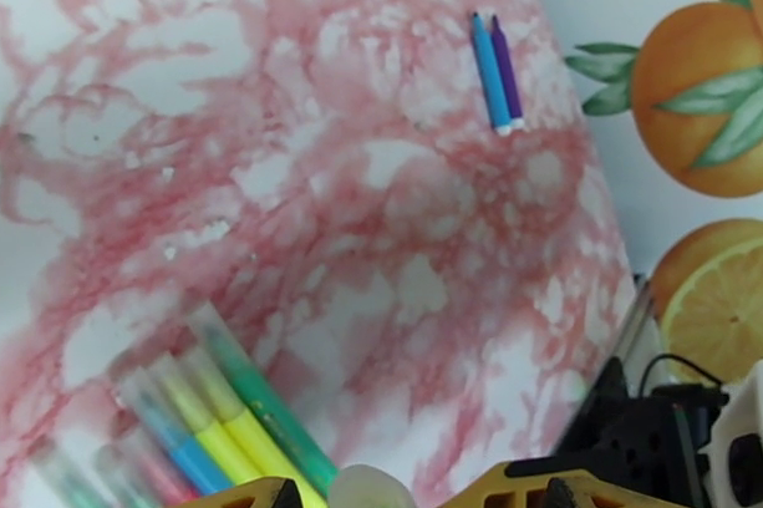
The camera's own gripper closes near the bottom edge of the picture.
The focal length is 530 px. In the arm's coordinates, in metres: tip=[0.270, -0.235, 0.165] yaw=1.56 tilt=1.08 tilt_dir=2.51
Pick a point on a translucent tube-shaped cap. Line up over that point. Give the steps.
Translucent tube-shaped cap: pixel (218, 392)
Going straight down, the gripper lands at: (155, 438)
Error right in the image ≈ 0.030 m
Error up in the image ≈ 0.023 m
Image right, in the arm's axes = (cos(yaw), sin(yaw)) = (cos(1.56), sin(1.56)) = (0.011, 1.000)
Image up, in the arm's axes = (-sin(yaw), cos(yaw)) = (-1.000, 0.011)
Move = error right × image right + error up × image up = 0.030 × (0.011, 1.000) + 0.023 × (-1.000, 0.011) = (-0.023, 0.030) m
Target = tip + move = (0.270, -0.235) + (-0.023, 0.030) = (0.247, -0.205) m
Length of the move = √((-0.023)² + 0.030²) = 0.038 m
Lined up before moving (within 0.02 m)? 0.038 ≥ 0.02, so no
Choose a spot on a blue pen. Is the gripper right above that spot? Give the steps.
Blue pen: pixel (491, 80)
Going straight down, the gripper lands at: (155, 438)
Error right in the image ≈ 0.248 m
Error up in the image ≈ 0.298 m
Image right, in the arm's axes = (cos(yaw), sin(yaw)) = (cos(1.56), sin(1.56)) = (0.011, 1.000)
Image up, in the arm's axes = (-sin(yaw), cos(yaw)) = (-1.000, 0.011)
Move = error right × image right + error up × image up = 0.248 × (0.011, 1.000) + 0.298 × (-1.000, 0.011) = (-0.295, 0.251) m
Target = tip + move = (0.270, -0.235) + (-0.295, 0.251) = (-0.025, 0.016) m
Length of the move = √((-0.295)² + 0.251²) = 0.387 m
Lined up (within 0.02 m)? 0.387 ≥ 0.02, so no
